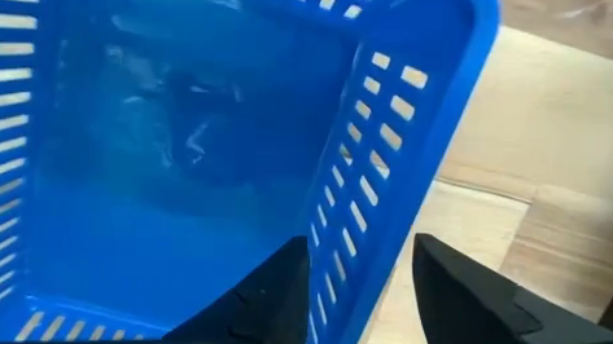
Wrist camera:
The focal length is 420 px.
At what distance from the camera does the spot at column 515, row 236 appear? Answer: It's 154 millimetres away.
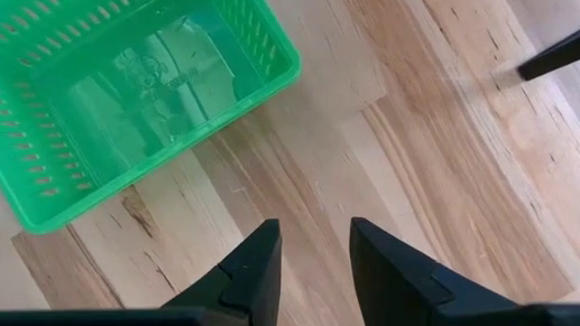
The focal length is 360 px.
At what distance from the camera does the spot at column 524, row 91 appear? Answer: It's 239 millimetres away.
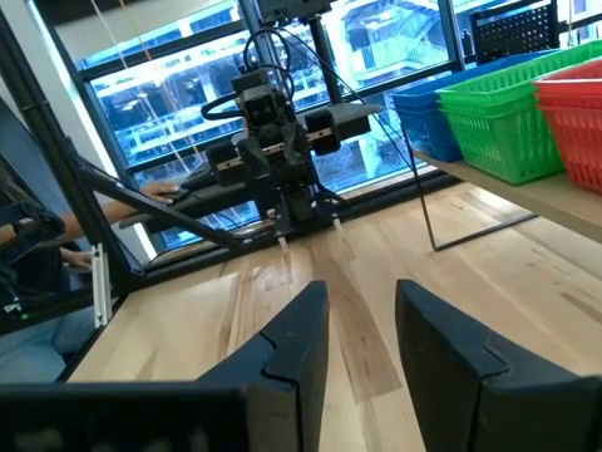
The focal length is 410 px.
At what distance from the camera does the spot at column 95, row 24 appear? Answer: It's 2831 millimetres away.
